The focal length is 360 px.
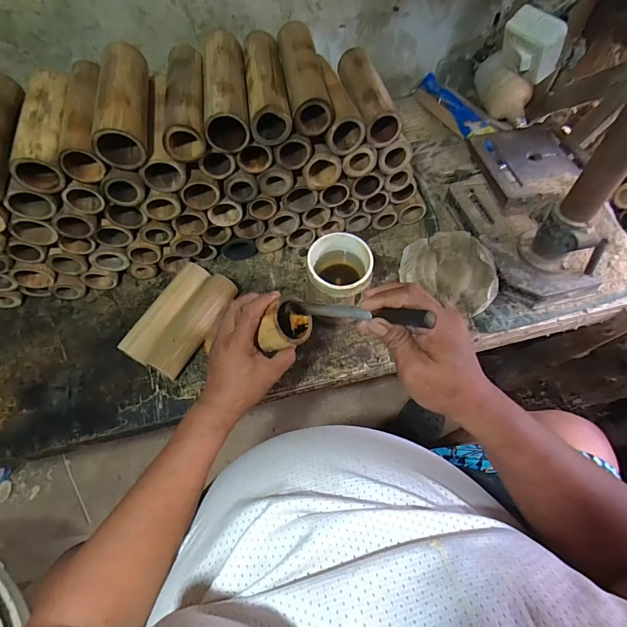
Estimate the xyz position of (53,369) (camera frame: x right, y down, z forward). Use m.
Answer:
(-0.426, 0.092, 0.593)

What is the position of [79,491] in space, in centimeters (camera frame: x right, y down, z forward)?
(-65.5, 50.0, 101.6)

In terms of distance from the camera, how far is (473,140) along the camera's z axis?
60.9 centimetres

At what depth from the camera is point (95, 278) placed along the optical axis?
0.64 metres

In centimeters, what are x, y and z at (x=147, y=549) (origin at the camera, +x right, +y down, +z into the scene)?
(-14.8, 21.0, 32.3)

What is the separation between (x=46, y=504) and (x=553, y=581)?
48.62 inches

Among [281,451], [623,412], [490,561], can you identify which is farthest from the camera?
[623,412]

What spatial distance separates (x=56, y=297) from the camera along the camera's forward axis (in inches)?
25.04

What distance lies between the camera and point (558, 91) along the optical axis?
73.3 centimetres

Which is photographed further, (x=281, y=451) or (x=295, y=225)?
(x=295, y=225)

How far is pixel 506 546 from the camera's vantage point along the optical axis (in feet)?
0.86

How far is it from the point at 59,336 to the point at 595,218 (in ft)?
2.79

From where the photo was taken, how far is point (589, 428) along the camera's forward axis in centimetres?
54.8

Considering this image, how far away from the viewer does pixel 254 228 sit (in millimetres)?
634

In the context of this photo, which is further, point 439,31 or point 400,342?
point 439,31

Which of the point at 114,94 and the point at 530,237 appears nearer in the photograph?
the point at 114,94

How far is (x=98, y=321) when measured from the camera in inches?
24.69

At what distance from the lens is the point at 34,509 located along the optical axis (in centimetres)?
100.1

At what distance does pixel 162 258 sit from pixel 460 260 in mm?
515

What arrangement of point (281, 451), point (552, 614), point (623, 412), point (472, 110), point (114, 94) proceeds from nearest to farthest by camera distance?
point (552, 614), point (281, 451), point (114, 94), point (472, 110), point (623, 412)

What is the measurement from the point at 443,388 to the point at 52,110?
56.3 centimetres

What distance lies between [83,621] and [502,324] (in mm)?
604

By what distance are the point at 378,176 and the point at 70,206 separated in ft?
1.48
